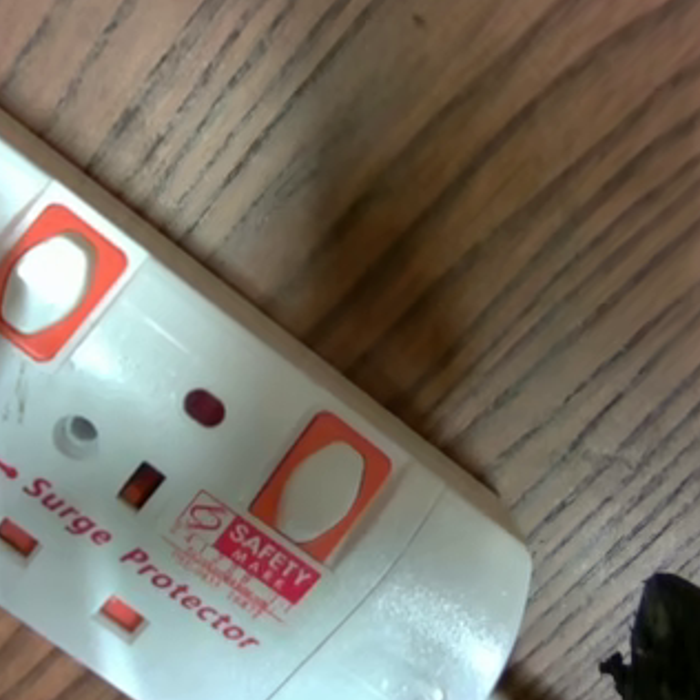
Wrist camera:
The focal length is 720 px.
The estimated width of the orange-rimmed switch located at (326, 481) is 16 mm.
